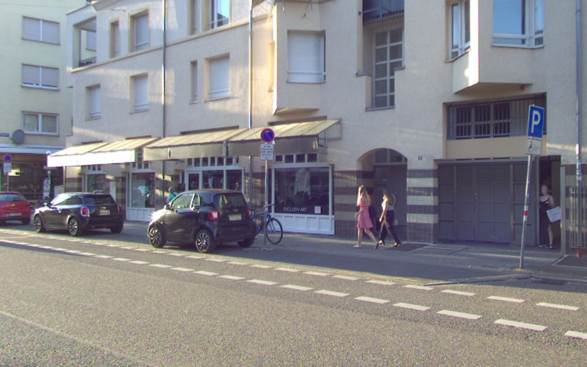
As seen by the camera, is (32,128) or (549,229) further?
(32,128)

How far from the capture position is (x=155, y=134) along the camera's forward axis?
71.3ft

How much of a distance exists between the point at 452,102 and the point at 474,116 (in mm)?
1386

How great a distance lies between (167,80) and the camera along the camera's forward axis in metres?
21.2

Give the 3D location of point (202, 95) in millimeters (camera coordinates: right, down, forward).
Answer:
(-3596, -3366, 19801)

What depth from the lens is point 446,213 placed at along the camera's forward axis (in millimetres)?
14844

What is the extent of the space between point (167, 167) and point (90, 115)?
7.43 m

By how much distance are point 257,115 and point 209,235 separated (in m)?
6.59

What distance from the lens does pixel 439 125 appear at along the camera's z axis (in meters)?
13.5

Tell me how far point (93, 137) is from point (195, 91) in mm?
7576

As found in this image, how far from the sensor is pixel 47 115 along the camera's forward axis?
34.4m

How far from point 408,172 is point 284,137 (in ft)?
12.7

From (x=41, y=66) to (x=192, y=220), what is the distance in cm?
2709

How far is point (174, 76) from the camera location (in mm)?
20910

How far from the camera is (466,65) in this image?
12.4 meters

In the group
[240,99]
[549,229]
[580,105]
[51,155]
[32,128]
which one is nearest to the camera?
[580,105]

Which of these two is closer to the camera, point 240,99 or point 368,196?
point 368,196

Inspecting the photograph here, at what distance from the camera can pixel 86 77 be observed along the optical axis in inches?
1006

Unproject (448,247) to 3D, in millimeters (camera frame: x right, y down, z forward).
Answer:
(4077, 1636, 13059)

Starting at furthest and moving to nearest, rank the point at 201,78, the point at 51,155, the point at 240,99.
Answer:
the point at 51,155 > the point at 201,78 > the point at 240,99

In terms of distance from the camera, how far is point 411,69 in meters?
14.0

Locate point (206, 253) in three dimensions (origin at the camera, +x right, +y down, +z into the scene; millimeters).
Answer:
(-2131, 1672, 12364)

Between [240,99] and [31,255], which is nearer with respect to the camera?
[31,255]
